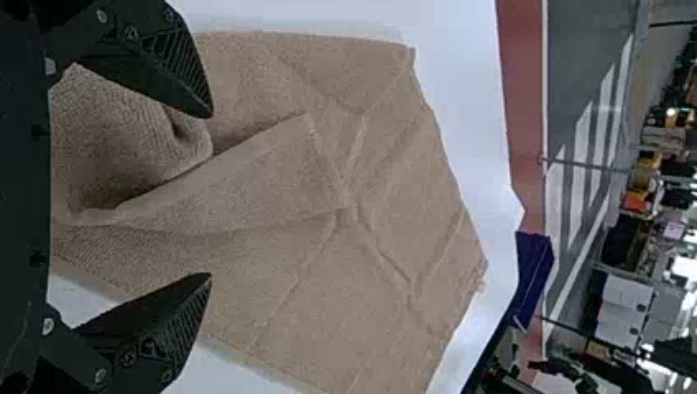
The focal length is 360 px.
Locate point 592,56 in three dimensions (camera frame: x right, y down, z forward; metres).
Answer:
(2.641, -1.507, 3.815)

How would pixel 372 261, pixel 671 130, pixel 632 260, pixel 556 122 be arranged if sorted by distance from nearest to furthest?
pixel 372 261 < pixel 556 122 < pixel 671 130 < pixel 632 260

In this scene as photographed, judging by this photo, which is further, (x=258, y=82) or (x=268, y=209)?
(x=268, y=209)

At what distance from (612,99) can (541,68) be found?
306.4cm

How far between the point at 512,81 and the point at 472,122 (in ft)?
7.674

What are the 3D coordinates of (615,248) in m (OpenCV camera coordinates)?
(5.661, 1.133, 7.474)

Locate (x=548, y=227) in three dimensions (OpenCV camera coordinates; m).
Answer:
(2.325, 0.373, 4.125)

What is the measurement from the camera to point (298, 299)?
1.116 feet

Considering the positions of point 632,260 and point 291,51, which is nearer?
point 291,51

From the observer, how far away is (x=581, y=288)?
6.804 metres

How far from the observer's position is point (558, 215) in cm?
433.1

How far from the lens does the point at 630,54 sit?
520.4cm

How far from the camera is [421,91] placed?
1.344 ft

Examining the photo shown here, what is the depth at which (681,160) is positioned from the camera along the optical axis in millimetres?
6842

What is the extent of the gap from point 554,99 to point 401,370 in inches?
136.84

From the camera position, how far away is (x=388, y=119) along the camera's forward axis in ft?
1.240

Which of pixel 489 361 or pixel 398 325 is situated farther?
pixel 489 361

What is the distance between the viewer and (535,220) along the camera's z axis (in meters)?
3.701

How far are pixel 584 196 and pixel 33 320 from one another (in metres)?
6.105

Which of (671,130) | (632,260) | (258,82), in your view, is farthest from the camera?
(632,260)

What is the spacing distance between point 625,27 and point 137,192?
6.146 metres

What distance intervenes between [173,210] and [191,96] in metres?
0.099

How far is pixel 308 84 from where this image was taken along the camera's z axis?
0.290 m
